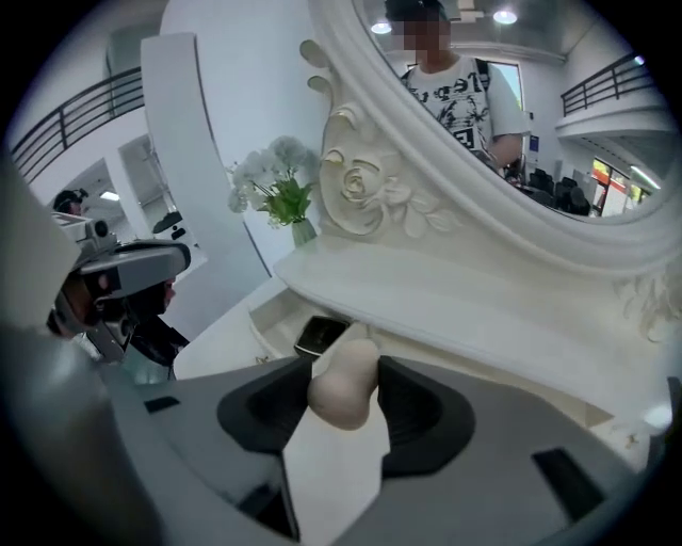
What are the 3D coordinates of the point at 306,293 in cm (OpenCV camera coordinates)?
(-4.7, 2.1, 20.1)

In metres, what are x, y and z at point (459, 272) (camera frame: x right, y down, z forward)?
(0.153, -0.006, 0.184)

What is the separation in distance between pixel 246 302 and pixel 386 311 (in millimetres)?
329

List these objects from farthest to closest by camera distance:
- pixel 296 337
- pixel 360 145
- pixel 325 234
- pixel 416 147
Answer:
pixel 325 234 → pixel 296 337 → pixel 360 145 → pixel 416 147

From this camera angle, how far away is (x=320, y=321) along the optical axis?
0.24 m

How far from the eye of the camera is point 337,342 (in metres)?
0.17

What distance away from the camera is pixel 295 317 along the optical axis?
268 mm

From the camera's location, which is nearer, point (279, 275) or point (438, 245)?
point (438, 245)

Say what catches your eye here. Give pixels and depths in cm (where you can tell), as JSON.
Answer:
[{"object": "compact", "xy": [319, 335], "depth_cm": 21.7}, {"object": "beige egg-shaped makeup sponge", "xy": [344, 389]}]

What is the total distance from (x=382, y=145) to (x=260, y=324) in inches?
11.91

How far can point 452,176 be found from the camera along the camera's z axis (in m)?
0.13

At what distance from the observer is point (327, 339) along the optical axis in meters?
0.21

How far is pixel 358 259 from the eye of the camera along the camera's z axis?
0.24 meters

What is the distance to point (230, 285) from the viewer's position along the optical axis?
0.76 meters

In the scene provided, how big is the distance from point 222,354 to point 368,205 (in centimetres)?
35.5

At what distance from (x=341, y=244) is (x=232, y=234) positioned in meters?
0.71

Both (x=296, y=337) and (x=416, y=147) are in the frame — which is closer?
(x=416, y=147)

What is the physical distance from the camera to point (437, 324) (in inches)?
5.28
